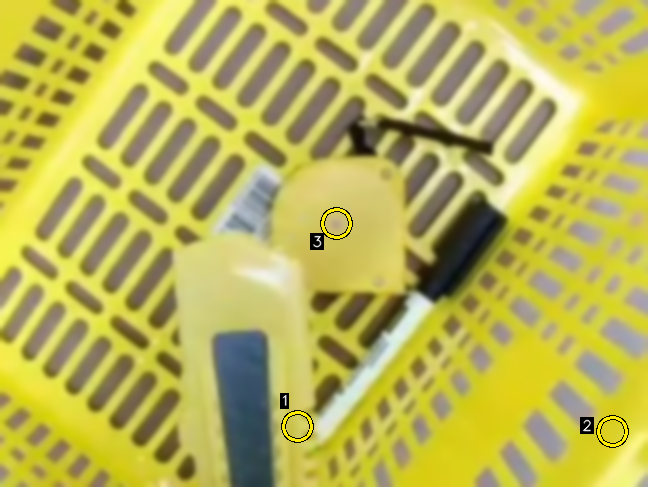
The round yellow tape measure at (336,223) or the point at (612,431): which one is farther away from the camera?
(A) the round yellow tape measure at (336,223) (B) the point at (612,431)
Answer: (A) the round yellow tape measure at (336,223)
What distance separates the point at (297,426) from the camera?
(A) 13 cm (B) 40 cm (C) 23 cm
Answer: (A) 13 cm
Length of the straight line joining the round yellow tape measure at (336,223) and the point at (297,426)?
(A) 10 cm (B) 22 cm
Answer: (B) 22 cm
